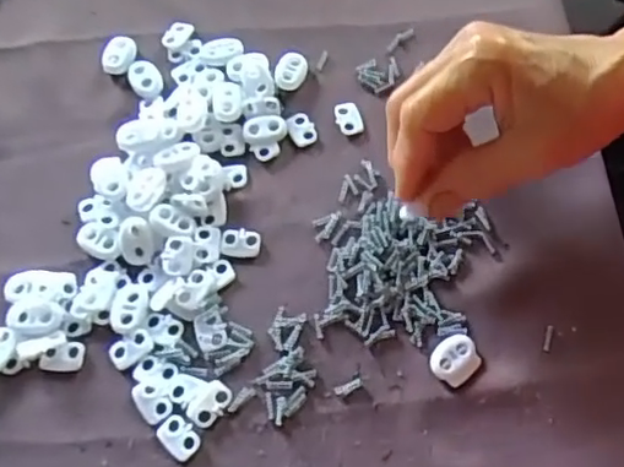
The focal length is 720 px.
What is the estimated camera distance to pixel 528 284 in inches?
13.41

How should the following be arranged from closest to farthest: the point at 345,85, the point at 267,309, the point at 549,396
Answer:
the point at 549,396, the point at 267,309, the point at 345,85

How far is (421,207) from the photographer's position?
0.31 metres

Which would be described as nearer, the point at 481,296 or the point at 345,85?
the point at 481,296

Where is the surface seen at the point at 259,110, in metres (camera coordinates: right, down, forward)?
(-0.025, -0.065, 0.386)

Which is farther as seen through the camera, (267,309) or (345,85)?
(345,85)

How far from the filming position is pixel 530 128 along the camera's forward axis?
279mm

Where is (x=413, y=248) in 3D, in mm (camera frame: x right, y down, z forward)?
(51, 7, 351)

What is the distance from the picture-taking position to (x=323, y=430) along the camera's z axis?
0.33 meters

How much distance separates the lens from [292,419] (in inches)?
13.17

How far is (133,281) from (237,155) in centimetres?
7.8

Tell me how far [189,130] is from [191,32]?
0.219 feet

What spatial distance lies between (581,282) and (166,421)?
0.20m

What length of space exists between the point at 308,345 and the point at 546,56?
168 millimetres

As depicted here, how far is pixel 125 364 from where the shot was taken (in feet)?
1.16

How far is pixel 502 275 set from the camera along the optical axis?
0.34 meters

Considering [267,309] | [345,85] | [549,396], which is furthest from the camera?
[345,85]

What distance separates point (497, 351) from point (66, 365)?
0.19m

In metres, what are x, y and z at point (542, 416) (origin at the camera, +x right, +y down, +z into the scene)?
(0.104, 0.081, 0.318)

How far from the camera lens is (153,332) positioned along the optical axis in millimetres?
355

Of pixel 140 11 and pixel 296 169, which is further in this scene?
pixel 140 11

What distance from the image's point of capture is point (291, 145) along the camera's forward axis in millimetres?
382

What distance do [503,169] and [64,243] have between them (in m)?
0.22
